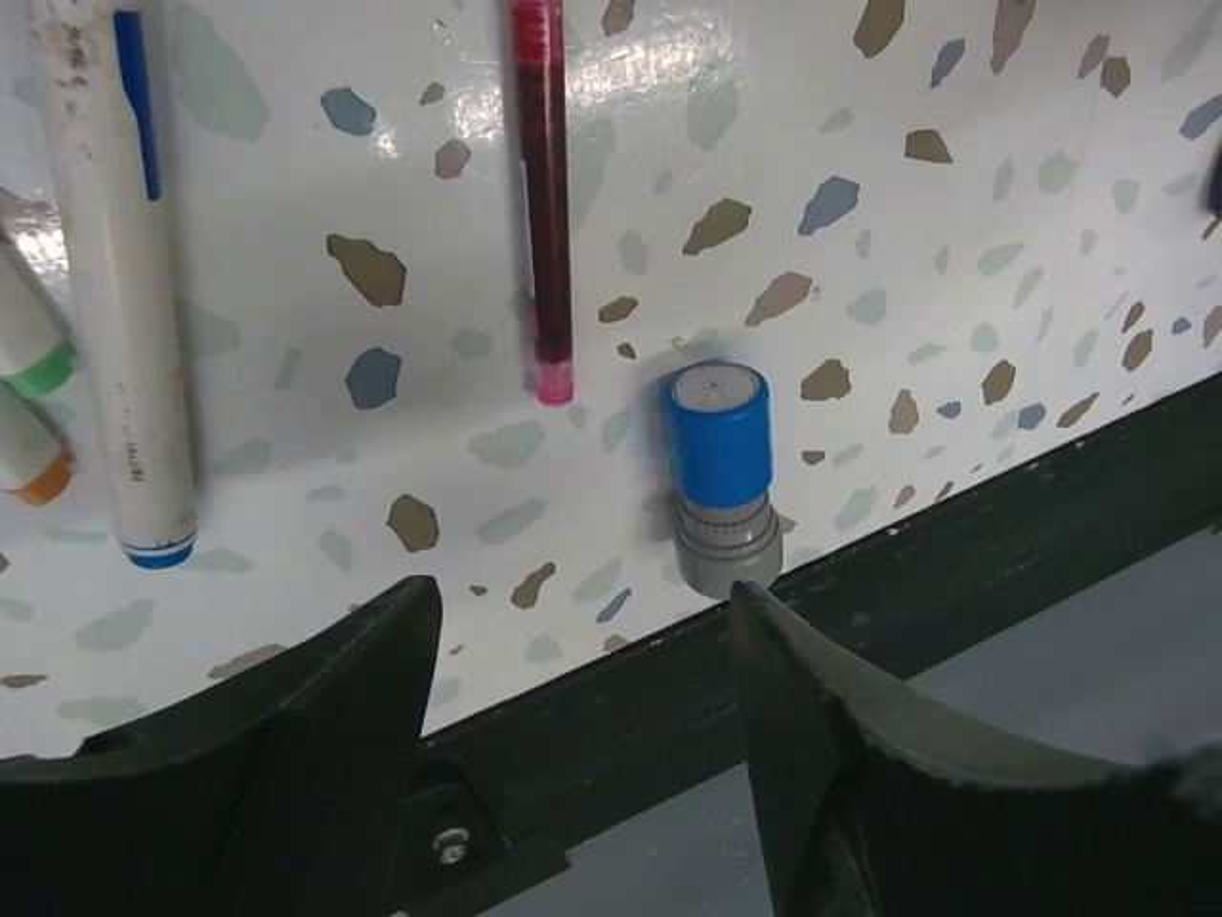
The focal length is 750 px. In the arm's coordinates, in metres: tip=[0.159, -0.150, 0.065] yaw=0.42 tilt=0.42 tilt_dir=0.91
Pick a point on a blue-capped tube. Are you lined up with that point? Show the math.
Blue-capped tube: at (722, 478)
Spot straight below the gripper: (503, 428)
Gap right in the picture: about 0.051 m
Gap up in the picture: about -0.012 m
Picture right, in the arm's axes = (cos(yaw), sin(yaw)) = (cos(0.42), sin(0.42)) = (0.913, 0.408)
Picture up, in the arm's axes = (-sin(yaw), cos(yaw)) = (-0.408, 0.913)
Move = gap right * picture right + gap up * picture up = 0.051 * (0.913, 0.408) + (-0.012) * (-0.408, 0.913) = (0.051, 0.010) m
Target = tip + move = (0.159, -0.150) + (0.051, 0.010) = (0.210, -0.140) m
Distance to move = sqrt(0.051^2 + 0.010^2) = 0.052 m
Lined up (within 0.02 m)? 0.052 >= 0.02, so no
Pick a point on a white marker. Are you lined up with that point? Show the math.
White marker: at (115, 344)
Spot straight below the gripper: (503, 428)
Gap right in the picture: about -0.072 m
Gap up in the picture: about 0.045 m
Picture right, in the arm's axes = (cos(yaw), sin(yaw)) = (cos(0.42), sin(0.42)) = (0.913, 0.408)
Picture up, in the arm's axes = (-sin(yaw), cos(yaw)) = (-0.408, 0.913)
Move = gap right * picture right + gap up * picture up = -0.072 * (0.913, 0.408) + 0.045 * (-0.408, 0.913) = (-0.084, 0.012) m
Target = tip + move = (0.159, -0.150) + (-0.084, 0.012) = (0.075, -0.138) m
Distance to move = sqrt((-0.084)^2 + 0.012^2) = 0.085 m
Lined up (within 0.02 m)? 0.085 >= 0.02, so no
